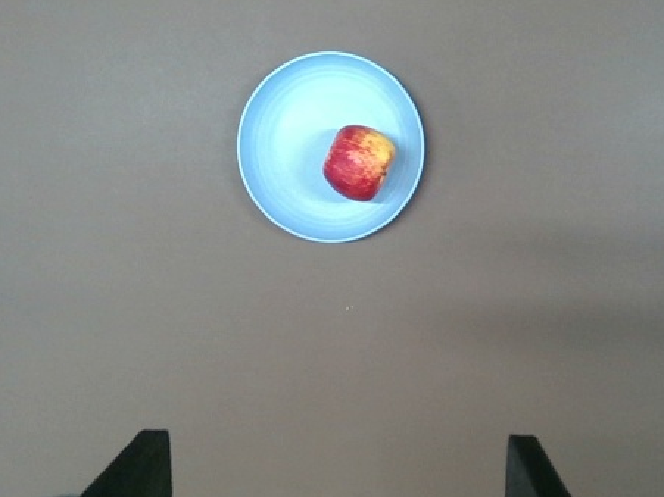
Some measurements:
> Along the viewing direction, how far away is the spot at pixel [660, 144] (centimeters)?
58.2 cm.
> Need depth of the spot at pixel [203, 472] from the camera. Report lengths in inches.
27.8 in.
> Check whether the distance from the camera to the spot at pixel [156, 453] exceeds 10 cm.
Yes.
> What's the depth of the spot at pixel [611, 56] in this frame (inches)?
22.7 in.
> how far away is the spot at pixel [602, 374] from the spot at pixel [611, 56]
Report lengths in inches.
13.7 in.
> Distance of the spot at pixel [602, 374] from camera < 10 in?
No.
